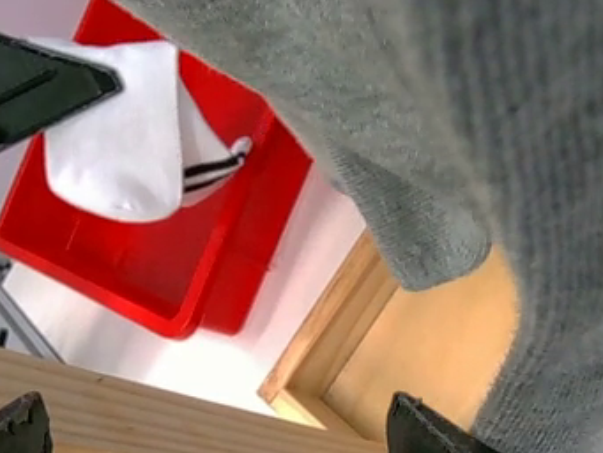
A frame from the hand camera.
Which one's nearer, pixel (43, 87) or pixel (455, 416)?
pixel (43, 87)
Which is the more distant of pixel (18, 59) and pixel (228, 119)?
pixel (228, 119)
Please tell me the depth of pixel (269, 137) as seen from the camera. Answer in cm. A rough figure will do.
50
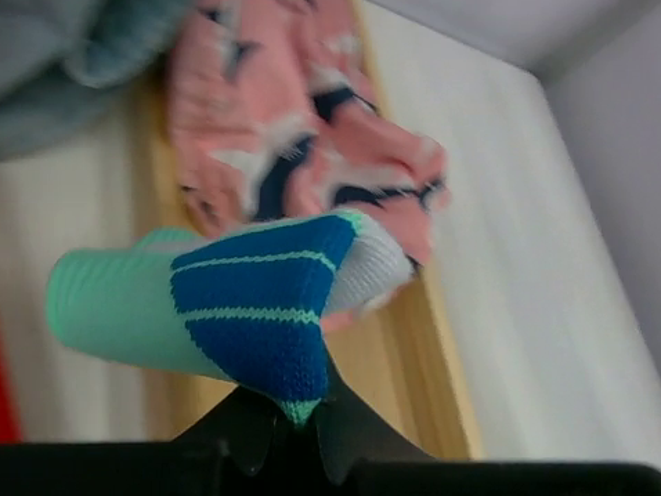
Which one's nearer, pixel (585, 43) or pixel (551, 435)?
pixel (551, 435)
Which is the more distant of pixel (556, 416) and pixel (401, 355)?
pixel (556, 416)
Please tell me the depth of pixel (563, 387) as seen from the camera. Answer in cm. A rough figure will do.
58
